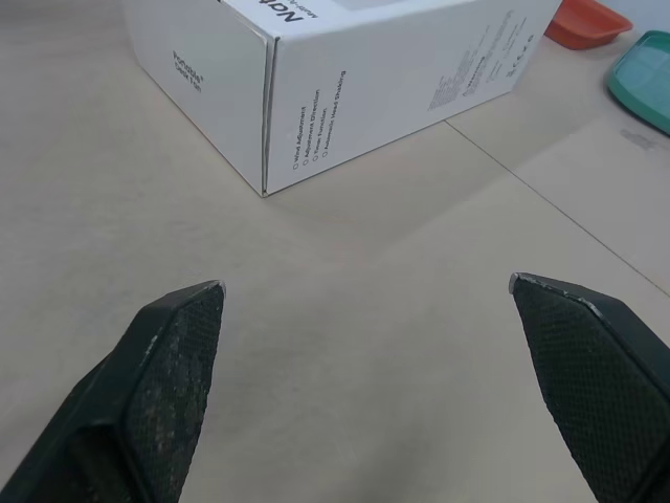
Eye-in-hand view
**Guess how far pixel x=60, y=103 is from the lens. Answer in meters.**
0.240 m.

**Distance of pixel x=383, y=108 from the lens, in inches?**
9.3 in.

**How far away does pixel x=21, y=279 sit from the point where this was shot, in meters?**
0.170 m.

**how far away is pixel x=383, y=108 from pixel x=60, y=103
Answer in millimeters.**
186 mm.

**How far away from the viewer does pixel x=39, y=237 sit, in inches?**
7.2 in.

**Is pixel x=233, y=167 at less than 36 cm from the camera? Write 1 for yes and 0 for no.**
1

